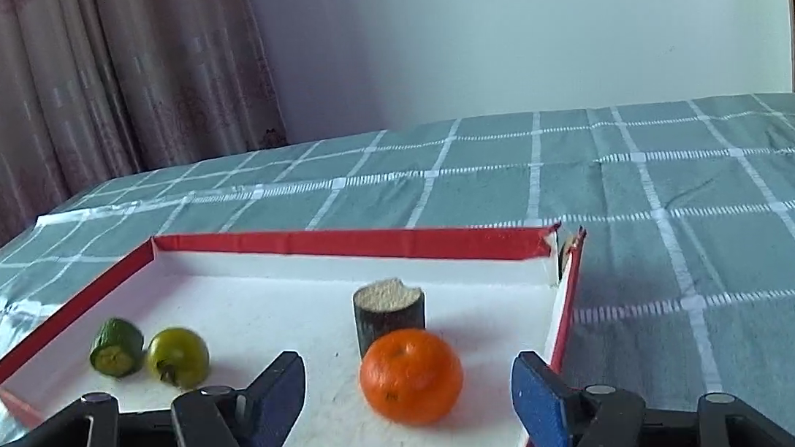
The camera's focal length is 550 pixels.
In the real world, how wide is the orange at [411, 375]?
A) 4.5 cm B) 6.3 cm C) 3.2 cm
A
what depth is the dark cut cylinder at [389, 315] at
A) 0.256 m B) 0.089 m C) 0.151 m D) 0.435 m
A
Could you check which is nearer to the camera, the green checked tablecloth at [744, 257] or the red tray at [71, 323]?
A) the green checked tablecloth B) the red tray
A
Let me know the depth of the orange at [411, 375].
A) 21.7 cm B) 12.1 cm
A
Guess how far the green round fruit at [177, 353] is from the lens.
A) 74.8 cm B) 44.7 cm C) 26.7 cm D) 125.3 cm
C
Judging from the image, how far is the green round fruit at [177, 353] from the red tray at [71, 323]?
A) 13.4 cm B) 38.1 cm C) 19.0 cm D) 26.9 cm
A
